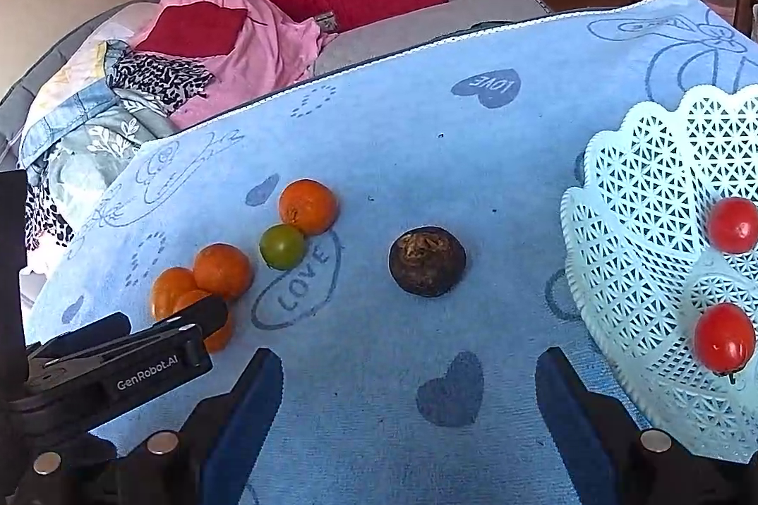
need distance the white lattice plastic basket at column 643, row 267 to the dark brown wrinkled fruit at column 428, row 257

~10.6 cm

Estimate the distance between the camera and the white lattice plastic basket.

It's roughly 17.1 cm from the lens.

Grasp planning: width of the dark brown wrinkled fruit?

3.9 cm or so.

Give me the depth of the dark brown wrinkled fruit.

It's 22.0 cm away.

